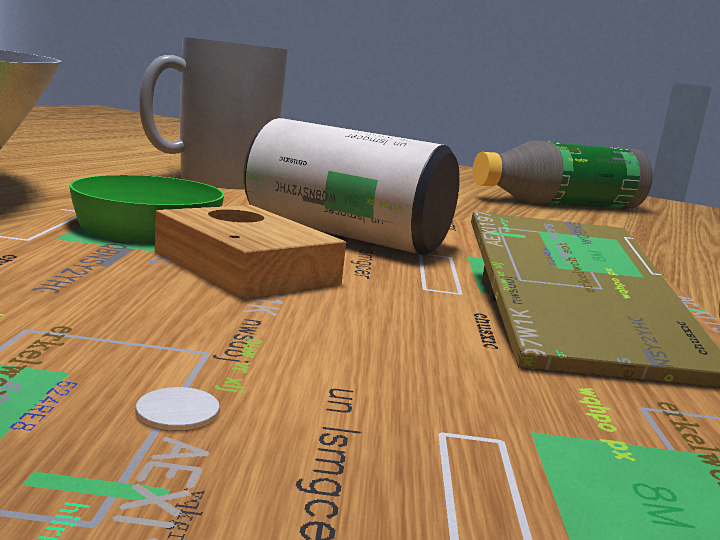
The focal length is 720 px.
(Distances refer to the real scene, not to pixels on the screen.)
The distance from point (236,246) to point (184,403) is 11 centimetres.
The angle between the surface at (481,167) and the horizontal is 90°.
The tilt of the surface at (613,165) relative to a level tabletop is 59°.
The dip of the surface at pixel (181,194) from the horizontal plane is 77°.
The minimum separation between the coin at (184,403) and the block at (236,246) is 9 centimetres.
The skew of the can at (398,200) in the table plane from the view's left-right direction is 27°.
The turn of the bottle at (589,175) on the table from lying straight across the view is 19°.
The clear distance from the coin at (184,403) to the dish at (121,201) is 17 centimetres.
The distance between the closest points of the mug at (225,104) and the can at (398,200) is 8 centimetres.
